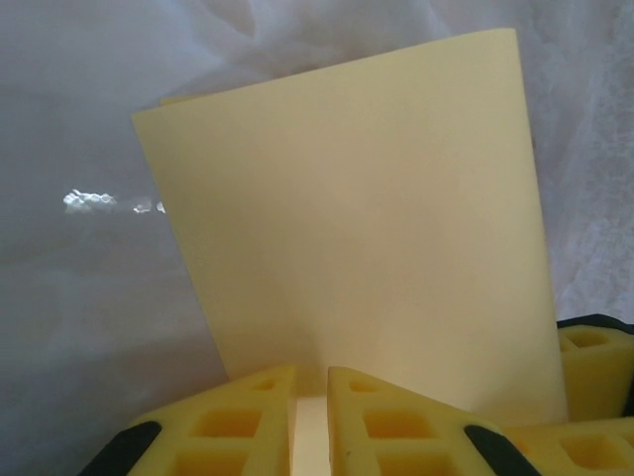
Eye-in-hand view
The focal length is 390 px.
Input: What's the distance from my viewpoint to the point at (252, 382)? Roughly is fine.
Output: 8 cm.
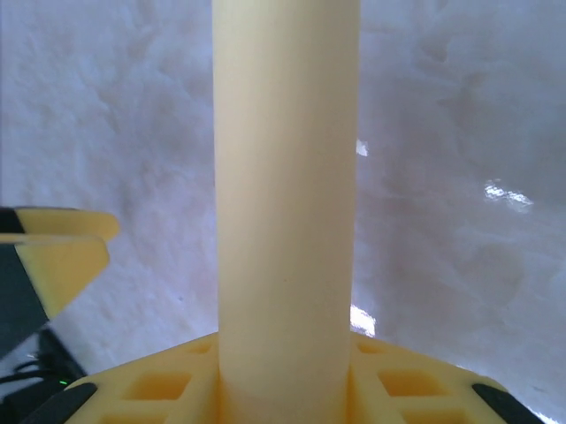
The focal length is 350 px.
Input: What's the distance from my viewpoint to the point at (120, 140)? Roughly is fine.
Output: 29 cm.
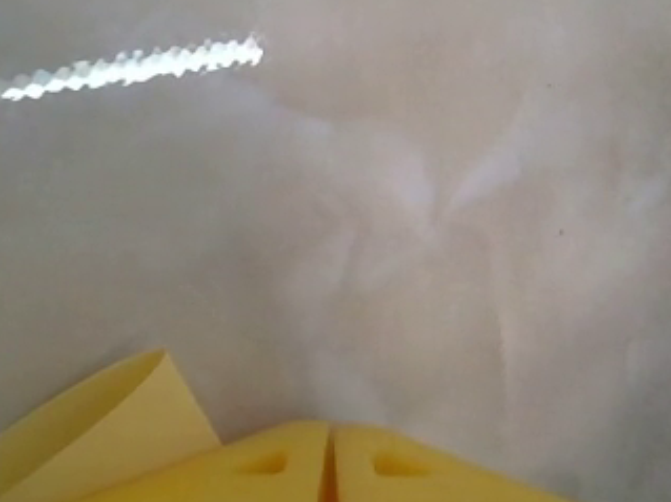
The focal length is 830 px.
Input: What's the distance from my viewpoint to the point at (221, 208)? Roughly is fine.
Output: 8 cm.
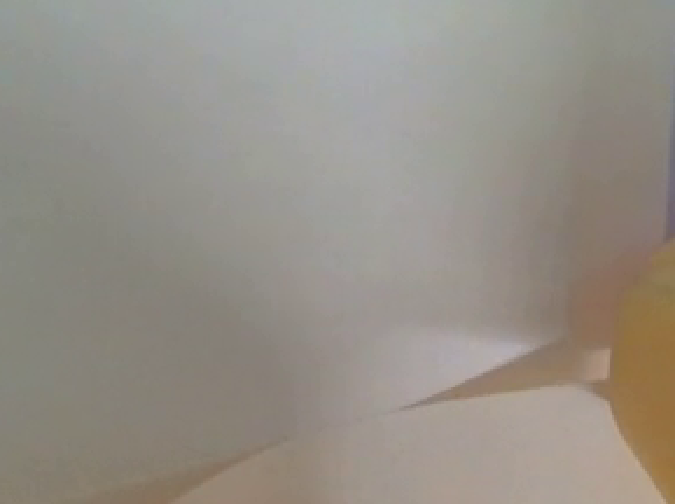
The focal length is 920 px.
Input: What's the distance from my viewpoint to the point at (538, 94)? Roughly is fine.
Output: 9 cm.
